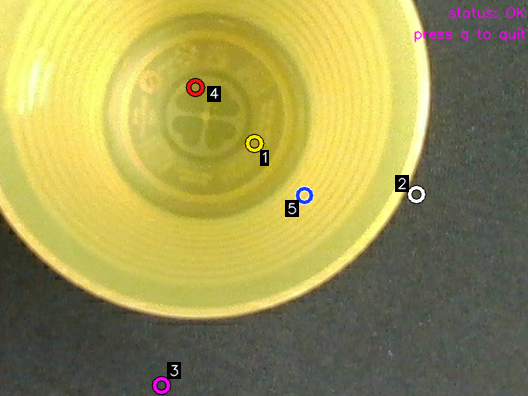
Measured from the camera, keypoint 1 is 9 in away.
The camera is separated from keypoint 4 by 9 in.
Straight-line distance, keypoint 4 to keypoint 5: 2 in.
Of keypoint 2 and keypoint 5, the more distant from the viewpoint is keypoint 2.
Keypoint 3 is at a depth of 9 in.
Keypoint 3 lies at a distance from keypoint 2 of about 3 in.
